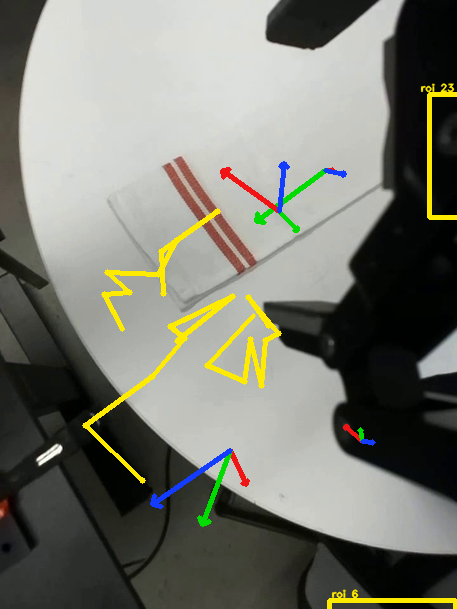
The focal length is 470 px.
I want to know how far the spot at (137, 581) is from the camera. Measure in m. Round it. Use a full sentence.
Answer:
Along the camera's viewing axis, the spot at (137, 581) is 1.34 metres out.
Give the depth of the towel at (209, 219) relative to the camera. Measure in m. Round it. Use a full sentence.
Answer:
The towel at (209, 219) appears at a camera distance of 0.51 metres.
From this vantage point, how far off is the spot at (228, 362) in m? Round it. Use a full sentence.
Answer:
The range from the camera to the spot at (228, 362) is 0.50 metres.
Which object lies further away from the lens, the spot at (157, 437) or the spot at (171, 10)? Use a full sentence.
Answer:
Ranking the spot at (157, 437) and the spot at (171, 10) by depth, the farther comes out as the spot at (157, 437).
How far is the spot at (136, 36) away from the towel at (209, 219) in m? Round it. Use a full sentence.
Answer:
The vector from the spot at (136, 36) to the towel at (209, 219) has a length of 0.25 metres.
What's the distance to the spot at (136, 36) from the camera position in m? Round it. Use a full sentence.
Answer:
The spot at (136, 36) sits 0.54 metres from the camera.
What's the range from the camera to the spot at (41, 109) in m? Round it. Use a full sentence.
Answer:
The spot at (41, 109) has a depth from the camera of 0.52 metres.
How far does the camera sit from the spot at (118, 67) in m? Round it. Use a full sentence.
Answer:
From the viewpoint of this photo, the spot at (118, 67) is 0.53 metres away.
